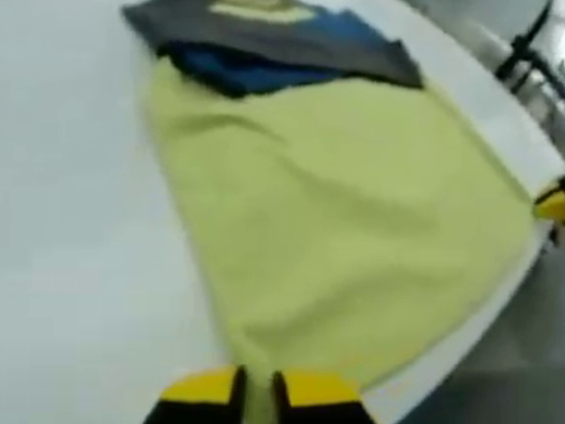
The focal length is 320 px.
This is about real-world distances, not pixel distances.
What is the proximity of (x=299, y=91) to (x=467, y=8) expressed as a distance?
16.330 feet

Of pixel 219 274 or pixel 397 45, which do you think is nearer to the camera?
pixel 219 274

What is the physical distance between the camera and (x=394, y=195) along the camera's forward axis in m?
0.20

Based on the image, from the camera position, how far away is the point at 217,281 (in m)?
0.13

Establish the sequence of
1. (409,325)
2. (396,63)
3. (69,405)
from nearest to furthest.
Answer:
(69,405) < (409,325) < (396,63)

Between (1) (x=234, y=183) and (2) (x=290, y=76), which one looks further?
(2) (x=290, y=76)

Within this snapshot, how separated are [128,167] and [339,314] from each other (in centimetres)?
13.3

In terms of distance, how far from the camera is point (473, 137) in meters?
0.31

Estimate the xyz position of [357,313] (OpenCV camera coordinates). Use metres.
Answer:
(0.038, 0.049, 0.148)

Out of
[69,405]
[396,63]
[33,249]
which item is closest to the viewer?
[69,405]

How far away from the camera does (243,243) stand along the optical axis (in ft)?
0.48

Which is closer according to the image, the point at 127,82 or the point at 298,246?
the point at 298,246

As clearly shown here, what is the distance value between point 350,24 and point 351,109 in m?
0.23

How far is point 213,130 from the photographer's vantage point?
7.12 inches

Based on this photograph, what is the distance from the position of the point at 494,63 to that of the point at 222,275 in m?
2.36

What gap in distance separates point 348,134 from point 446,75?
1.124 ft

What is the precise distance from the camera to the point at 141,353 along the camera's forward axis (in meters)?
0.11

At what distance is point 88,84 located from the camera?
0.18m

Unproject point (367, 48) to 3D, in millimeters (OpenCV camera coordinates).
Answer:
(108, -201, 344)

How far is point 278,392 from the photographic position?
0.09 m

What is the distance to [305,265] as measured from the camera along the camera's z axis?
5.97 inches

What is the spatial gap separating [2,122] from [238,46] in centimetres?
18.7

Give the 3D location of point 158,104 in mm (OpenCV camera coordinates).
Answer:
(-76, -68, 180)
